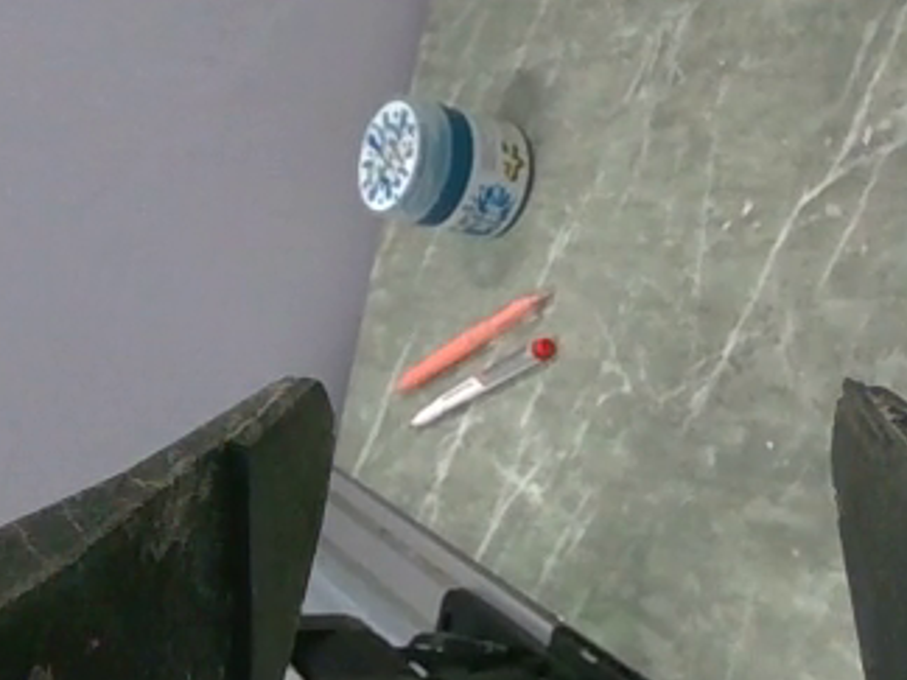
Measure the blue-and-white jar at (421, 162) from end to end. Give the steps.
Physical size: about 9.2 cm
Edges: (359, 148), (531, 187)
Size in the image = sqrt((531 - 359)^2 + (187 - 148)^2) = 176 px
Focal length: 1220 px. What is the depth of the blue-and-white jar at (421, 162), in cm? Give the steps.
Distance = focal length * physical size / size in the image = 1220 * 9.2 / 176 = 63.8 cm
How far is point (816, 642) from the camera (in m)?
0.466
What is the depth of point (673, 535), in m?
0.533
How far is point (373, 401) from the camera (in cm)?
74.2
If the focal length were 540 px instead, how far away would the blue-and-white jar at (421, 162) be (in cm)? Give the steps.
Distance = focal length * physical size / size in the image = 540 * 9.2 / 176 = 28.2 cm
